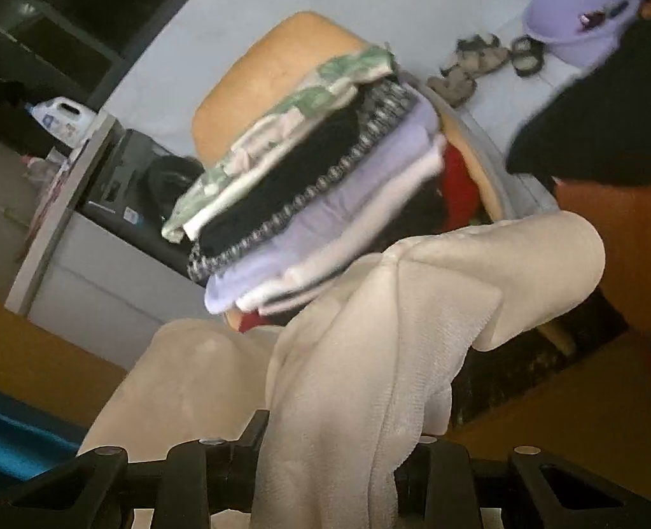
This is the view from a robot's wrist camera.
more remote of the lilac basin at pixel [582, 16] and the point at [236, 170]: lilac basin at pixel [582, 16]
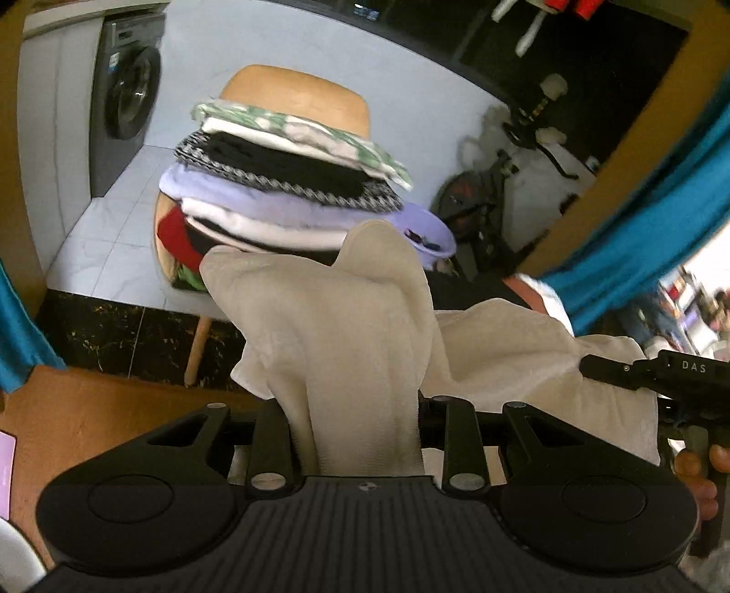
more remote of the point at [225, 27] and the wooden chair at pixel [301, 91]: point at [225, 27]
